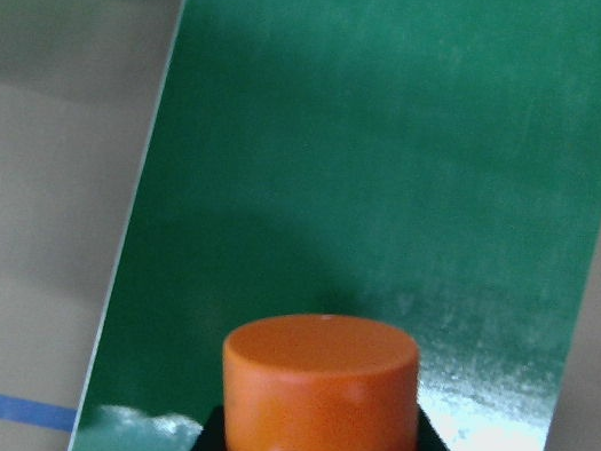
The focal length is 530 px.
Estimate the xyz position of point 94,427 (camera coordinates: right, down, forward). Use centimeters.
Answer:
(-6.1, 6.0, 15.4)

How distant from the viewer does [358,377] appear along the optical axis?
118mm

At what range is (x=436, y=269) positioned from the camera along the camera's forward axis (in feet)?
0.56

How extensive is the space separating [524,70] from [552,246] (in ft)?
0.19

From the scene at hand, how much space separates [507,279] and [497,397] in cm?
3.9

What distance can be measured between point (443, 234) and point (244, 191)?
6.5 centimetres

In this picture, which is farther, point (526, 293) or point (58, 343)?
point (58, 343)

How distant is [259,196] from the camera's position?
0.529 ft

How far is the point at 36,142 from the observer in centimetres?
21.7

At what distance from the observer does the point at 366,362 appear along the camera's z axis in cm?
12.4

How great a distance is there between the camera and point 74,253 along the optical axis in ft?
0.72

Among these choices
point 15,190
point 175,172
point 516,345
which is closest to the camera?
point 175,172

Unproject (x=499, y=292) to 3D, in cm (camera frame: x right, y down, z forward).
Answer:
(6.5, 2.2, 17.5)

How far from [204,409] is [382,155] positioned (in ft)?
0.32

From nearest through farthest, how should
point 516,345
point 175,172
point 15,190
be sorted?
1. point 175,172
2. point 516,345
3. point 15,190

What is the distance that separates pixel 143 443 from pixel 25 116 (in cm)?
14.2

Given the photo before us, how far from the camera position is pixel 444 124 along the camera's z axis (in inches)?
6.73

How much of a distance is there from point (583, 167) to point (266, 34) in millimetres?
112

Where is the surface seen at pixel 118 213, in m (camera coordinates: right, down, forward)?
(-0.078, -0.005, 0.223)

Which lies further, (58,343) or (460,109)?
(58,343)

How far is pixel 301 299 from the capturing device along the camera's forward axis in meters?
0.16

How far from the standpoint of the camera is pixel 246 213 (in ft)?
0.53
